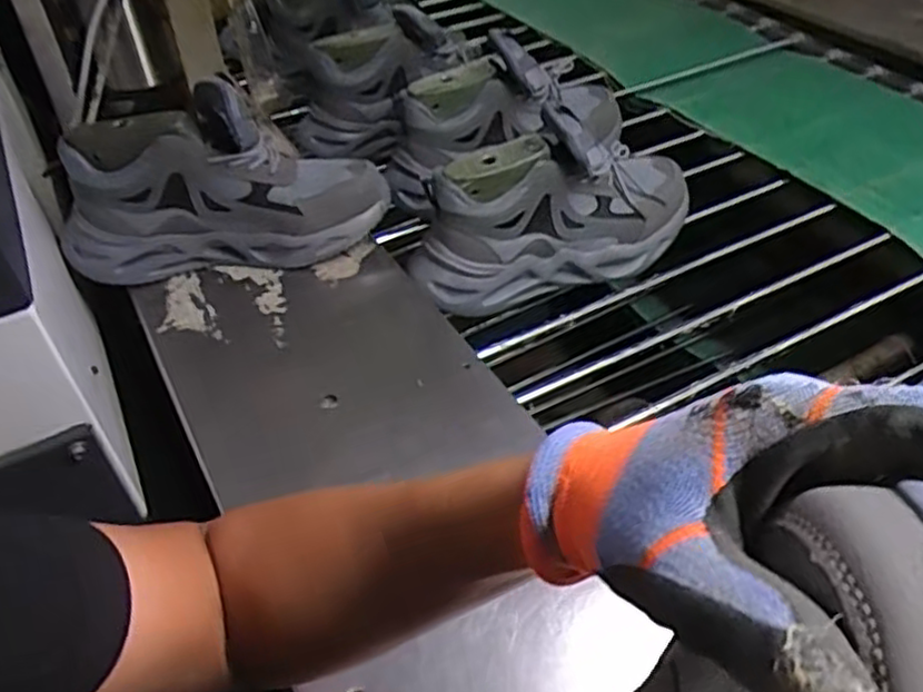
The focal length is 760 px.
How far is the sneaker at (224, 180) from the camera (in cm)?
74.0
